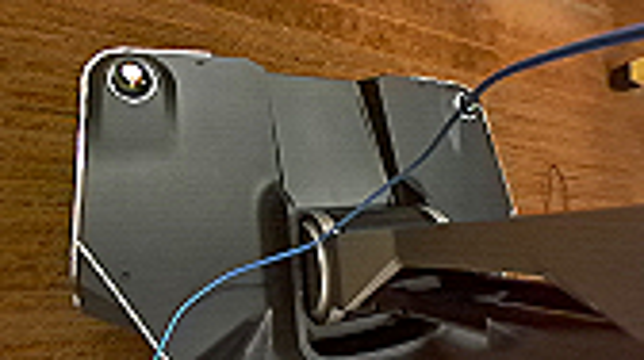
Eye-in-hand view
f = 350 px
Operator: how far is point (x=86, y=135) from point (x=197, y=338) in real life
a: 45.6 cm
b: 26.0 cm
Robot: b
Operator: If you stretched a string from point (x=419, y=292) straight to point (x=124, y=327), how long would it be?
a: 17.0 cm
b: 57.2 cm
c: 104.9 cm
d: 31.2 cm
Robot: d
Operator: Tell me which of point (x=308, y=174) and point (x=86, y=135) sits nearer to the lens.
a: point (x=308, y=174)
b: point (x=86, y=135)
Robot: b
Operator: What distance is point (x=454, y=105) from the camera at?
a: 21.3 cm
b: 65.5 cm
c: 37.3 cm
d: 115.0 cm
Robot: b
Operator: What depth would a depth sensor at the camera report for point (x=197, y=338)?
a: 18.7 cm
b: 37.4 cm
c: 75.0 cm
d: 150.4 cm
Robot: b
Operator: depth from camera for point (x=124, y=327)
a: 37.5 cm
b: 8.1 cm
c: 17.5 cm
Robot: a
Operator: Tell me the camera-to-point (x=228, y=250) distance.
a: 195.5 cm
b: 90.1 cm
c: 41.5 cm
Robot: c
